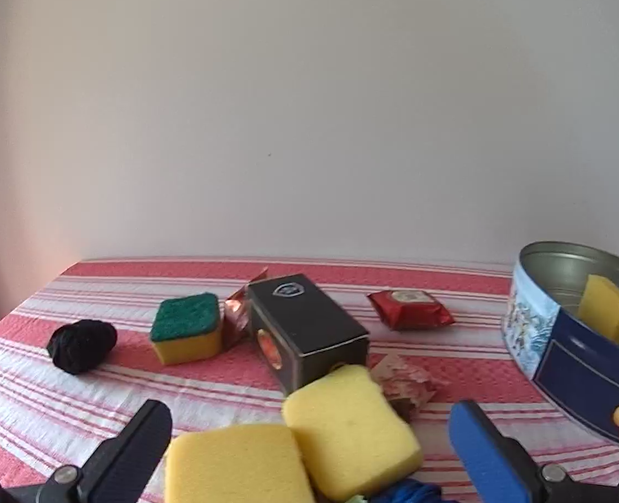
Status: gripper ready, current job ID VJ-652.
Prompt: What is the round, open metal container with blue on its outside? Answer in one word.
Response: Tin

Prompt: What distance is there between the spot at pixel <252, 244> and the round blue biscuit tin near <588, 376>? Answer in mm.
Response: Roughly 404 mm.

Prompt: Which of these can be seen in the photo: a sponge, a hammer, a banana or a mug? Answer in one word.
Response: Sponge

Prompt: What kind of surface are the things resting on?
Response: They are on a table covered with a red and white striped cloth.

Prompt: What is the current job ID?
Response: The job ID is VJ-652.

